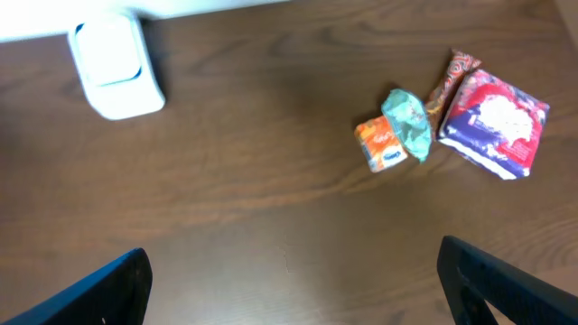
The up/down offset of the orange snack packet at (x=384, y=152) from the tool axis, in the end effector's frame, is 0.10 m down.
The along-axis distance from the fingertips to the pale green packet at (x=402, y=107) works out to 0.36 m.
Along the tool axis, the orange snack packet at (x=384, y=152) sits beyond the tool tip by 0.34 m.
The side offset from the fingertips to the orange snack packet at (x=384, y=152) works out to 0.15 m to the right.
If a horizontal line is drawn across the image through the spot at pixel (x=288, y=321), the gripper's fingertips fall above it.
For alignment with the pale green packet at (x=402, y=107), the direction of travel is right.
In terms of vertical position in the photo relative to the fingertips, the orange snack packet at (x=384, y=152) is further up.
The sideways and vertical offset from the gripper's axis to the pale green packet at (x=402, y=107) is 0.17 m to the right and 0.04 m down.
